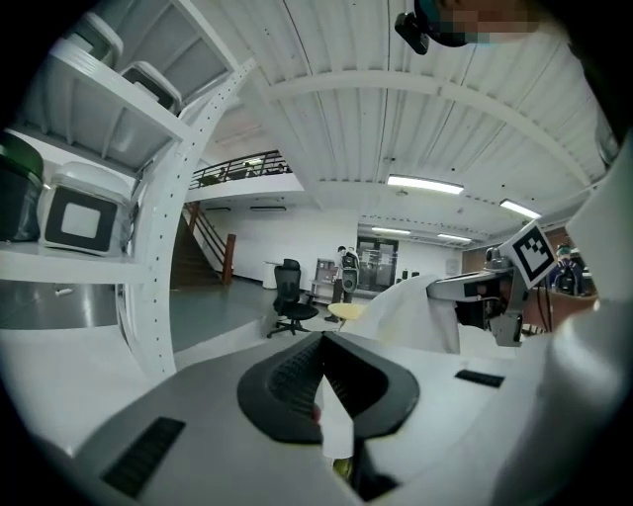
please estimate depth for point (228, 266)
331.0 cm

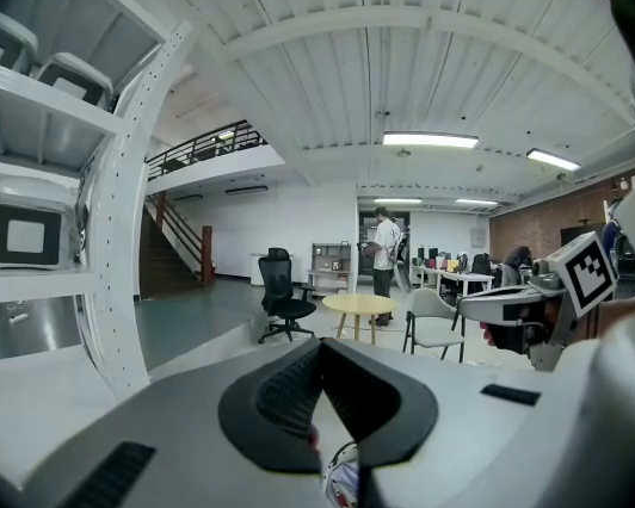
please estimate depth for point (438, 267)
365.9 cm

